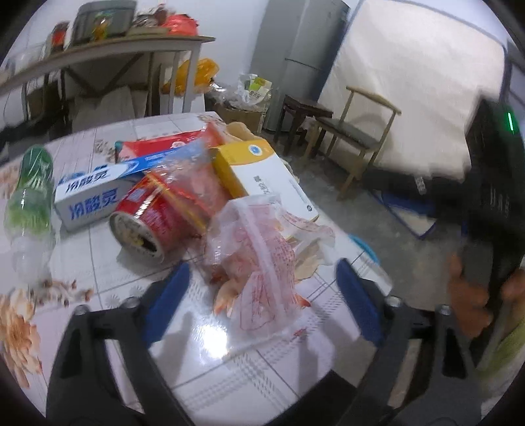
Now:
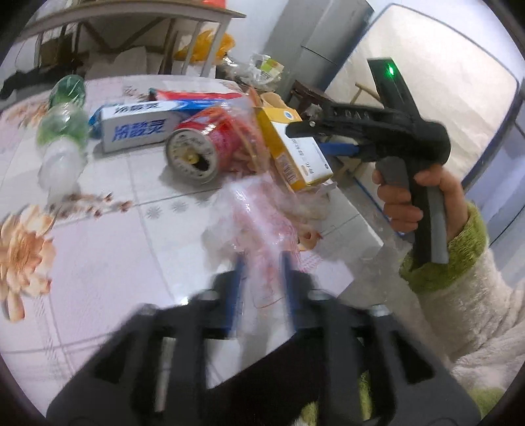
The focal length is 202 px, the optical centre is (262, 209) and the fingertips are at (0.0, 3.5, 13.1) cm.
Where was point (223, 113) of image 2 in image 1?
[157, 182]
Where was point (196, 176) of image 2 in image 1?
[149, 256]
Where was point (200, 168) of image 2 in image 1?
[150, 249]
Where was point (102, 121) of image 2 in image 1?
[55, 204]
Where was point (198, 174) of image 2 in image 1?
[150, 254]
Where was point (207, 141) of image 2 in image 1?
[141, 224]
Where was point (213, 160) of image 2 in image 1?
[156, 242]
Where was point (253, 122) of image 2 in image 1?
[202, 176]
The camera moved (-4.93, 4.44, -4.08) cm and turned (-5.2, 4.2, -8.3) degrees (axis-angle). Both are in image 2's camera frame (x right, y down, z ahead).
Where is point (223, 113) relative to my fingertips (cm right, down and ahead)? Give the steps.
In image 1: (157, 182)
Lens distortion: significant, but it mostly cancels in the depth
With the camera's turn undone = (157, 182) rotated by (5.2, -4.2, 8.3) degrees = (142, 144)
Parallax in x = 142 - 223 = -81 px
Pixels from centre = 142 - 262 = -120 px
Depth = (focal length * move right - pixels from centre * move ahead) / parallax = (202 * (-4.93) - (-120) * (-4.08)) / (-81) = (-995.86 - 489.6) / (-81) = -1485.46 / (-81) = 18.3 cm
Right of the camera: about -4.0 cm
Down from the camera: about -9.5 cm
Offset = (right, down, depth) - fingertips = (-4.0, -9.5, 18.3) - (0.0, 3.5, 13.1) = (-4.0, -13.0, 5.2) cm
Between the fingers? no
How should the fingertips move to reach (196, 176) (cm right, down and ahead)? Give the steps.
In image 1: (149, 256)
Lens distortion: too large to triangulate
Estimated depth: about 18.9 cm
Right of the camera: about -6.5 cm
Down from the camera: about -3.3 cm
Offset = (right, down, depth) - fingertips = (-6.5, -3.3, 18.9) - (0.0, 3.5, 13.1) = (-6.5, -6.8, 5.8) cm
Between the fingers? no
